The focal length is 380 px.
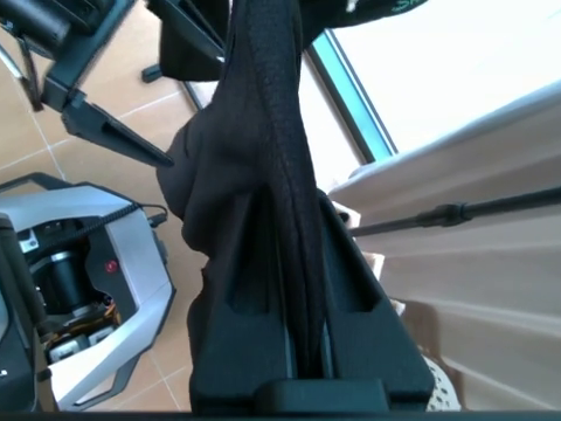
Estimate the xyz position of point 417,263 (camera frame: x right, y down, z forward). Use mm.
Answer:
(408, 159, 1148)

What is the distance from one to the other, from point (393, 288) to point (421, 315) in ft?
0.48

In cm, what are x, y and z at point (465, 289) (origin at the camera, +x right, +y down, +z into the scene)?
(47.2, 20.2, 98.8)

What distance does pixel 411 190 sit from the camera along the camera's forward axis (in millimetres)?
977

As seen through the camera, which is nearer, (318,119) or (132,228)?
(132,228)

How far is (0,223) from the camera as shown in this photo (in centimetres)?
43.4

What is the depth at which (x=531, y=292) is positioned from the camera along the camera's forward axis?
2.598 ft

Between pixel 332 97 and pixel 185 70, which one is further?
pixel 332 97

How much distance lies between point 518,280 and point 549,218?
0.19 metres

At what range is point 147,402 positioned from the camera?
1.15 metres

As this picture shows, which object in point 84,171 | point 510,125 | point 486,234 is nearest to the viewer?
point 510,125

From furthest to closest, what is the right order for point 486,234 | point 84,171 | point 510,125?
point 84,171 > point 486,234 > point 510,125

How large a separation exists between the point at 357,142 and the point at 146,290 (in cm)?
90.6

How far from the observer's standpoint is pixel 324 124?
1.40 metres

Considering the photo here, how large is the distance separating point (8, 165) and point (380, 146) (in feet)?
4.04

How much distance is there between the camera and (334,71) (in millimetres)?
1374

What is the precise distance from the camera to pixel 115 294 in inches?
36.45

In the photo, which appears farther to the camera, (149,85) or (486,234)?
(149,85)

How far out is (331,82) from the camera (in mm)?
1379

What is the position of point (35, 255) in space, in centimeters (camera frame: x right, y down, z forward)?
(-61.3, 11.3, 90.3)

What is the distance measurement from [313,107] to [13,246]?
1.14 metres

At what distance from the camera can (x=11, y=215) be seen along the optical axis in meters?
0.87

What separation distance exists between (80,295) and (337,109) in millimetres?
1051
